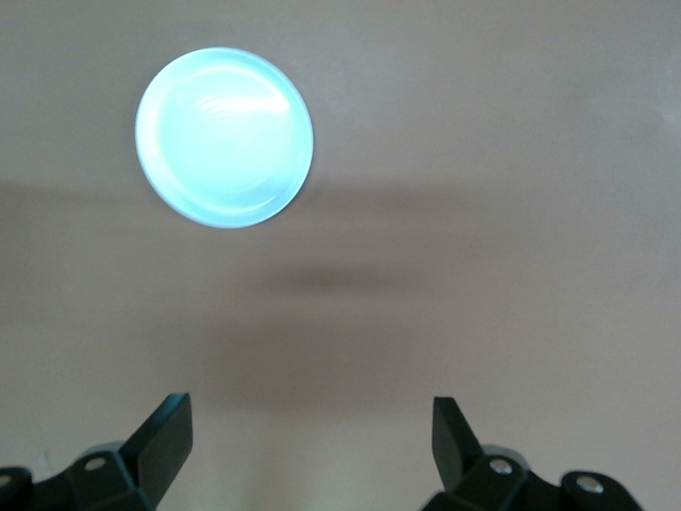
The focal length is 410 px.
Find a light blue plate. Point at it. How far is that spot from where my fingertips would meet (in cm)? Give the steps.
Where the fingertips would meet: at (316, 407), depth: about 16.4 cm
Light blue plate: at (223, 127), depth: about 45.0 cm
Ahead = object depth - fingertip depth = 45.0 - 16.4 = 28.6 cm
Right of the fingertips: about -12.0 cm
Down from the fingertips: about -20.2 cm
Distance = sqrt(ahead^2 + right^2 + down^2) = sqrt(28.6^2 + (-12.0)^2 + (-20.2)^2) = 37.0 cm
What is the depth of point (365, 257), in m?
0.503
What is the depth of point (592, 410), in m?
0.588
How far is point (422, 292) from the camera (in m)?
0.521
